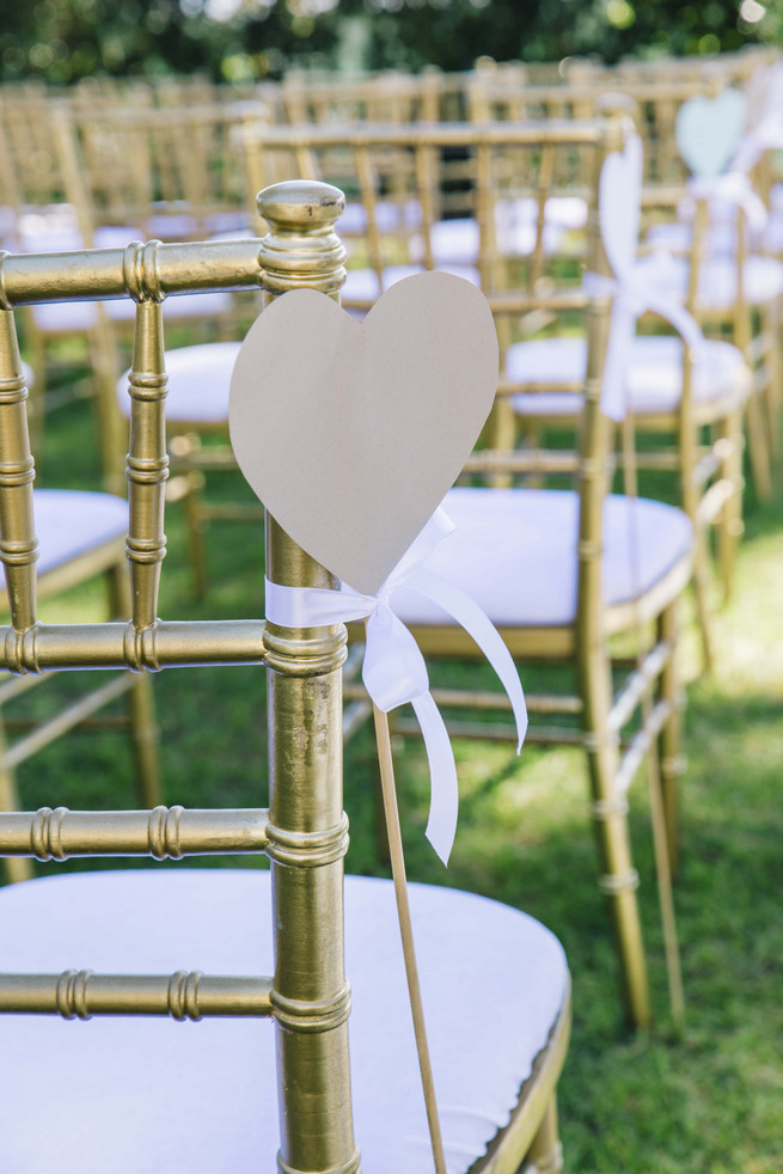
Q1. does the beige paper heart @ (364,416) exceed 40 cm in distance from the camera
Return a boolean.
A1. true

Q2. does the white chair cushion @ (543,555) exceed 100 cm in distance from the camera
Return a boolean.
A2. true

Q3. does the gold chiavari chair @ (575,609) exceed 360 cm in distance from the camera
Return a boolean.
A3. false

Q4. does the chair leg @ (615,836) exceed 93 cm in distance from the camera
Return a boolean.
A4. true

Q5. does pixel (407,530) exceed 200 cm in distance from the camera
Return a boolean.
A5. false

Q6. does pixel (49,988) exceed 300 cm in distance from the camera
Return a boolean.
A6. false

